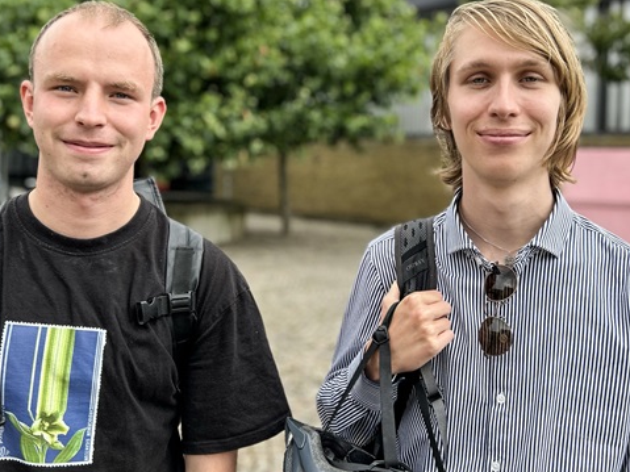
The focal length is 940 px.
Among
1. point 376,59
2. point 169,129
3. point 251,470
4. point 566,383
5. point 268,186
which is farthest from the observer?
point 268,186

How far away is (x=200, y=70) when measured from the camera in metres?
14.3

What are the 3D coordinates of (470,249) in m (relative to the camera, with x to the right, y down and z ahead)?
(0.32, 0.03, 1.99)

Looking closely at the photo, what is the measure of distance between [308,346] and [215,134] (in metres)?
6.21

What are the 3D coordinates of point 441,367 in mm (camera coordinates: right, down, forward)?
(262, 273, 1967)

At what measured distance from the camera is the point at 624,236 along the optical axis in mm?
6067

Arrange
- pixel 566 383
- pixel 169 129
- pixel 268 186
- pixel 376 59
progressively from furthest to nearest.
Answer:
pixel 268 186, pixel 376 59, pixel 169 129, pixel 566 383

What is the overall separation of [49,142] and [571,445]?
1.23m

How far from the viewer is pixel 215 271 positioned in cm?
204

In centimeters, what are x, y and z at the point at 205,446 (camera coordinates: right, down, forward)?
(-24, 46, 206)

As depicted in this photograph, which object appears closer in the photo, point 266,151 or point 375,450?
point 375,450

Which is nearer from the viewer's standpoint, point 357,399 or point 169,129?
point 357,399

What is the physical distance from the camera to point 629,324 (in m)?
1.89

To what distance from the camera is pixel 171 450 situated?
2.08 m

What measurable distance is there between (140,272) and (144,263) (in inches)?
1.0

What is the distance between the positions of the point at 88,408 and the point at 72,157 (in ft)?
1.71

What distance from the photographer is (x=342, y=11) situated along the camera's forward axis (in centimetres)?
1857

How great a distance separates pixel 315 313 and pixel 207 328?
877 centimetres

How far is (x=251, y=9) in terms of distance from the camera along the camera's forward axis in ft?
46.9

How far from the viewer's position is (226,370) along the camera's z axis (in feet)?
6.73

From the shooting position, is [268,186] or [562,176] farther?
[268,186]

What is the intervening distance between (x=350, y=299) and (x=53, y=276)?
2.23 ft

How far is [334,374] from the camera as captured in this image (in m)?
2.13
